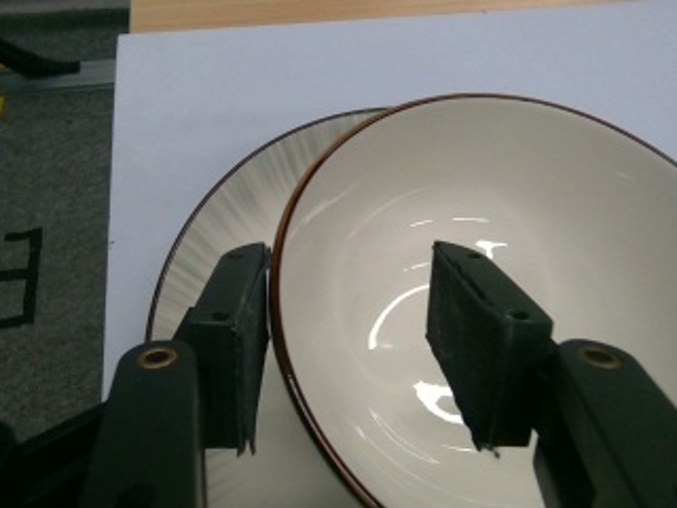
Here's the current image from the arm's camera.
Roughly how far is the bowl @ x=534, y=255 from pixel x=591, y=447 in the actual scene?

Approx. 11.7 centimeters

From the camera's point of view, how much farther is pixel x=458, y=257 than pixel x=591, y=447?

Approx. 3.9 centimeters

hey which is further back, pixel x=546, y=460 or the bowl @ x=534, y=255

The bowl @ x=534, y=255

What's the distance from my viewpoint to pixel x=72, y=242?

Approx. 85.6 centimeters

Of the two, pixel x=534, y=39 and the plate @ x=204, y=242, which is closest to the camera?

The plate @ x=204, y=242

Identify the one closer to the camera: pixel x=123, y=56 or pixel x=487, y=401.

Pixel x=487, y=401

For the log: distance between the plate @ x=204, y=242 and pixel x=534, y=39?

Approx. 21.5 centimeters

